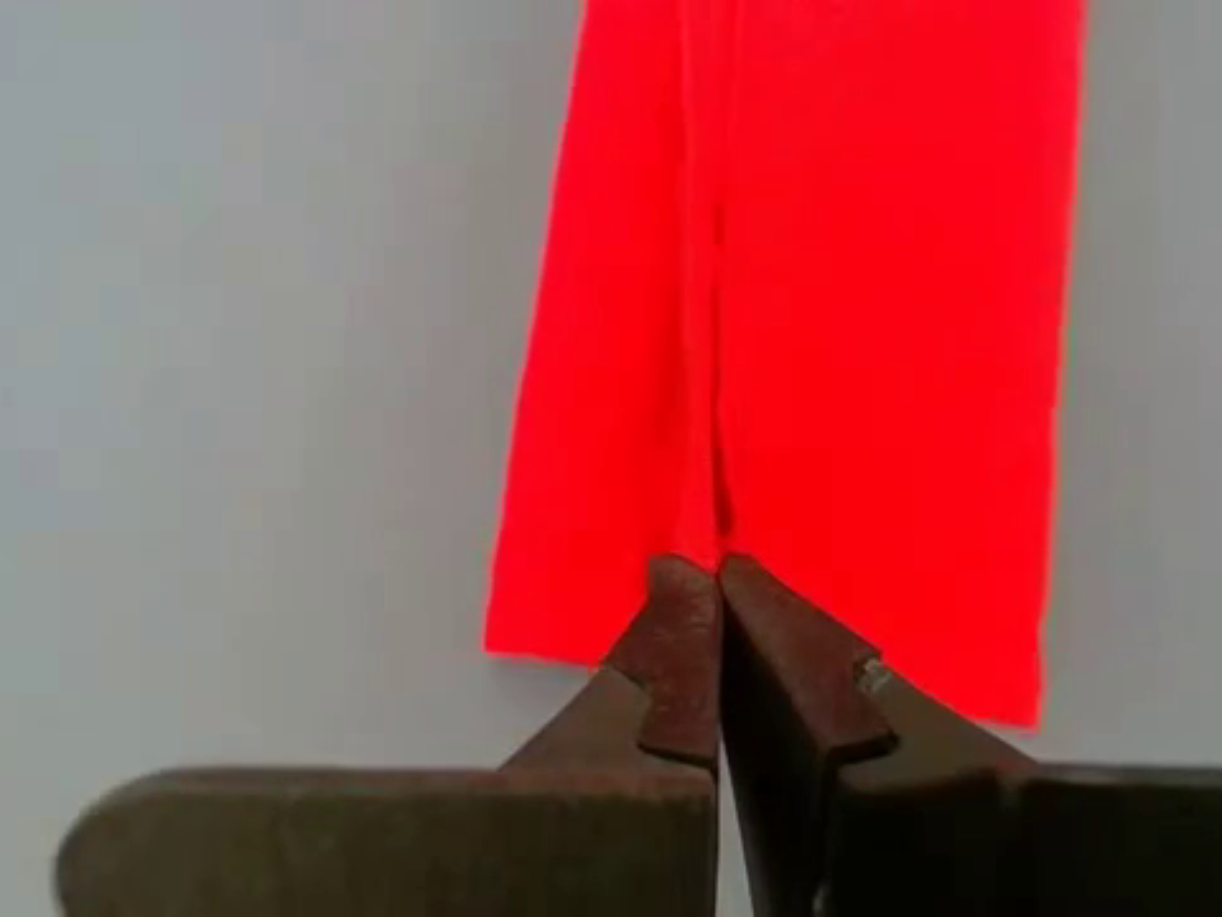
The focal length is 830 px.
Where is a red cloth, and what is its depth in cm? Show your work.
Location: (790, 383)
Edges: (533, 330), (1054, 363)
Size in the image = √((1054 − 533)² + (363 − 330)²) = 522 px
Real size ≈ 12.5 cm
Distance from the camera = focal length × real size ÷ size in the image = 830 × 12.5 ÷ 522 = 19.9 cm
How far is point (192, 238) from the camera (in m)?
0.204
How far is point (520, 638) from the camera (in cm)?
18.0
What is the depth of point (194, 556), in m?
0.185
